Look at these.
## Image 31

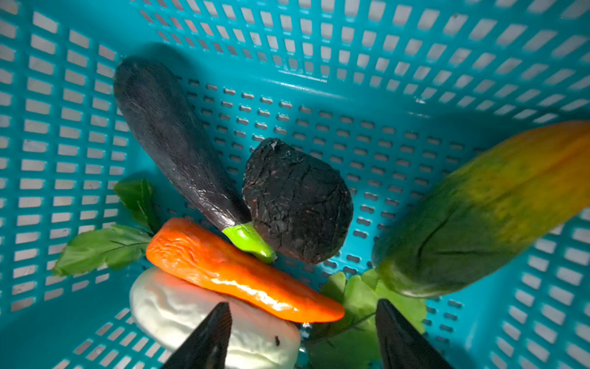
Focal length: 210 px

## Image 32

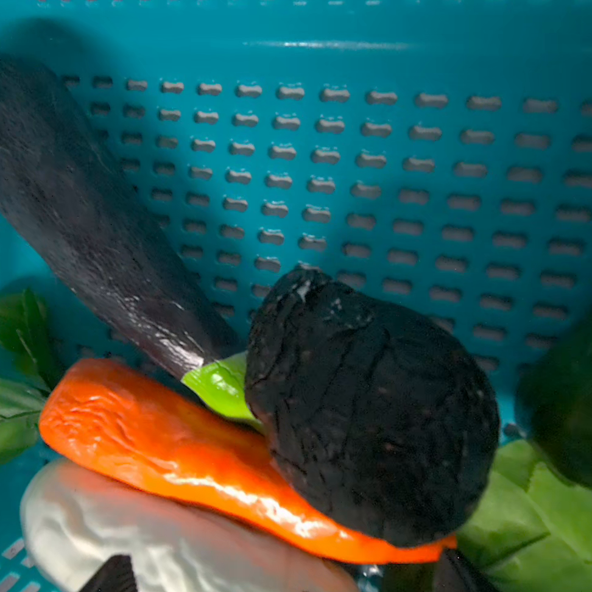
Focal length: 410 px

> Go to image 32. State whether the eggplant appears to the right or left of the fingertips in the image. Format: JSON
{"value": "left"}
